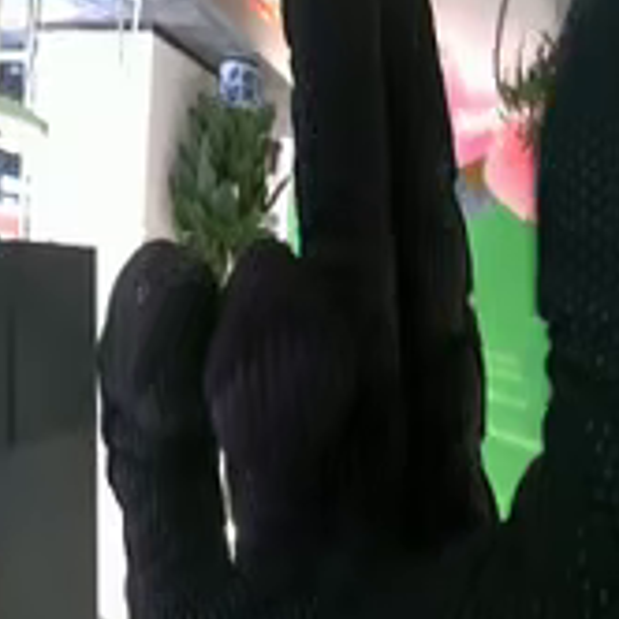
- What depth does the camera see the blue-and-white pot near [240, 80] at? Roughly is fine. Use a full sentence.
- The distance between the lens and the blue-and-white pot near [240, 80] is 3.1 m.
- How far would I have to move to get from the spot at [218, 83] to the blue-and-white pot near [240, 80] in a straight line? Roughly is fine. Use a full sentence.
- The segment joining the spot at [218, 83] and the blue-and-white pot near [240, 80] has a length of 0.2 m.
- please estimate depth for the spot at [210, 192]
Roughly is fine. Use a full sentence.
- The estimated depth of the spot at [210, 192] from the camera is 3.0 m.
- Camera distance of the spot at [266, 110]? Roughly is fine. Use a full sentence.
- Relative to the camera, the spot at [266, 110] sits at a depth of 3.2 m.
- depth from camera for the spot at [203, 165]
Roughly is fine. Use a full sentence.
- The range from the camera to the spot at [203, 165] is 3.0 m.
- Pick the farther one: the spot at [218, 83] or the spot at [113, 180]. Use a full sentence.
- Of the spot at [218, 83] and the spot at [113, 180], the camera is farther from the spot at [218, 83].
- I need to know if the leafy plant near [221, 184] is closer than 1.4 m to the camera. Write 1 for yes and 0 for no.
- 0
